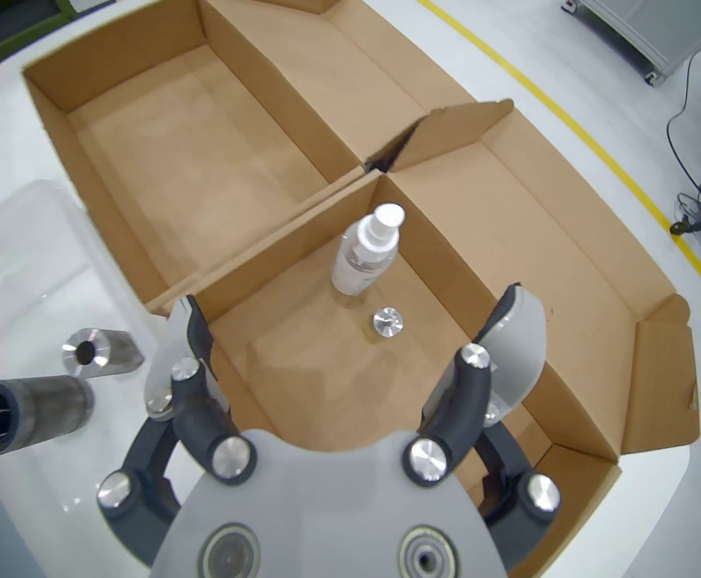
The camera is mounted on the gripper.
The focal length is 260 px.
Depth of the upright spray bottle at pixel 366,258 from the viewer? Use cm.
16.8
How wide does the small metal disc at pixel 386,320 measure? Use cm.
3.0
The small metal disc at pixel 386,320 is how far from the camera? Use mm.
258
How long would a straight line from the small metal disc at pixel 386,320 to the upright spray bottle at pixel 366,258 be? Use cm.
10.9
